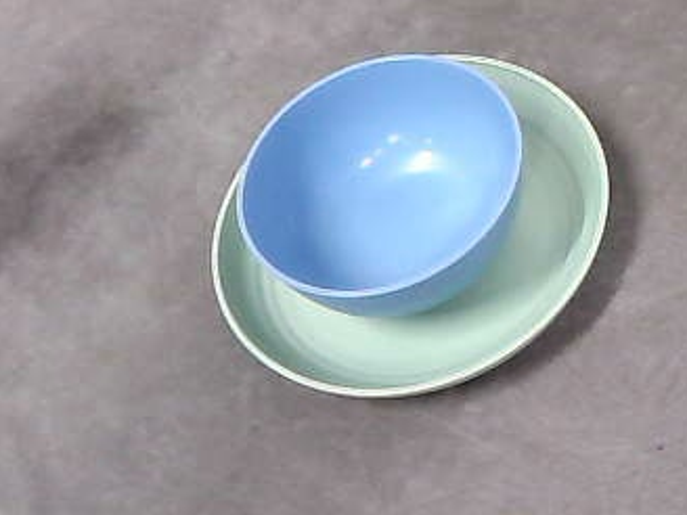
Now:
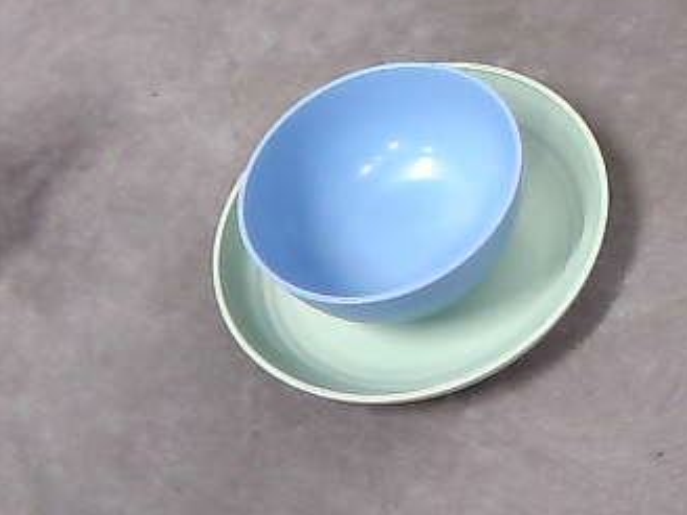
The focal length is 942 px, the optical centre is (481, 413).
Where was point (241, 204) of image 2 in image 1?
[241, 197]
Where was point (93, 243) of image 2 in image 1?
[91, 237]
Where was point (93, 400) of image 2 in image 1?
[92, 394]
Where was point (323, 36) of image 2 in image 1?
[322, 29]
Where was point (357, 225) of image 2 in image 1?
[356, 218]
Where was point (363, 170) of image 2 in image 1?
[363, 163]
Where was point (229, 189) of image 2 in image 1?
[228, 182]
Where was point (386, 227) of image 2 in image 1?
[385, 220]
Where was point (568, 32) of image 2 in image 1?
[568, 25]
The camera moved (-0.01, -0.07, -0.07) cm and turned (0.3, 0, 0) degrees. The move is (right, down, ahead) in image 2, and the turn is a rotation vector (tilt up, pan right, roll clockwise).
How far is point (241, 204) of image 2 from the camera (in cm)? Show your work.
Match in image 1: (241, 197)
Lens distortion: small
Corrected for the turn = (241, 197) rotated by (-0.3, 0, 0) degrees = (241, 202)
Parallax in y = 202 - 204 = -2 px, too small to triangulate
Depth ≈ 43.3 cm
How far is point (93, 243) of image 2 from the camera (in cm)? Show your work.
Match in image 1: (91, 237)
Lens distortion: small
Corrected for the turn = (91, 237) rotated by (-0.3, 0, 0) degrees = (91, 242)
Parallax in x = 91 - 93 = -2 px, too small to triangulate
Depth ≈ 53.0 cm
